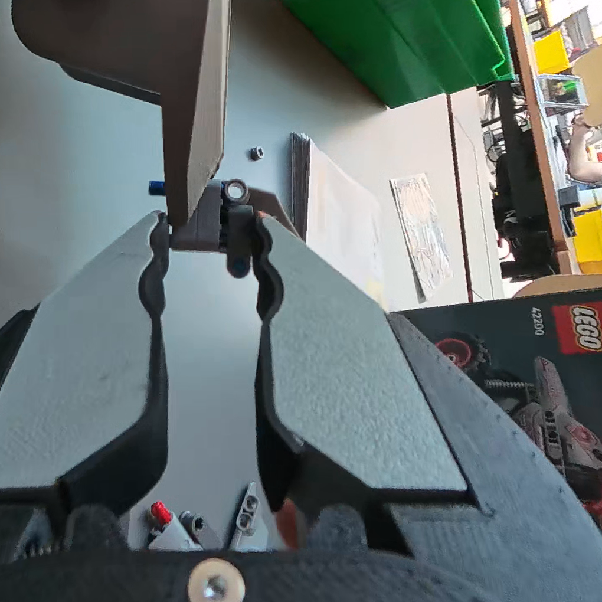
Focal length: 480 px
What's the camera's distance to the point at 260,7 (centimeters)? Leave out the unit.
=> 29.9
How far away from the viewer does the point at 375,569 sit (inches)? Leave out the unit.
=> 2.2
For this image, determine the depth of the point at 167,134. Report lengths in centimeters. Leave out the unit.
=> 12.3
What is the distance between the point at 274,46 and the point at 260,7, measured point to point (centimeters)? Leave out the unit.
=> 2.6
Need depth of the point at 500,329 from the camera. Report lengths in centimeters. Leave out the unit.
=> 34.7
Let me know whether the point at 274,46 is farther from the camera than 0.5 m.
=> No
